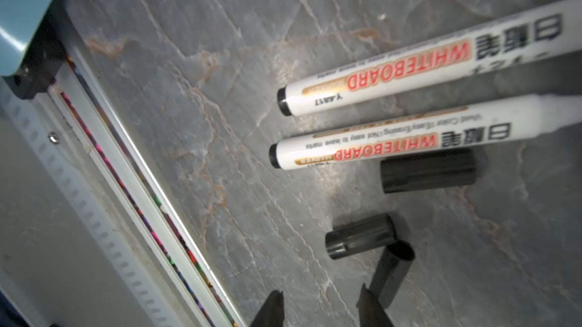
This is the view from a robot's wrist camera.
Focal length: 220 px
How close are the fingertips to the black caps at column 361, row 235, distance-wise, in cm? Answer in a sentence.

From the fingertips, the distance to the black caps at column 361, row 235 comes to 3.4 cm.

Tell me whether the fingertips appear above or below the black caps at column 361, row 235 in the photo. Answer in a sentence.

The fingertips appear below the black caps at column 361, row 235 in the photo.

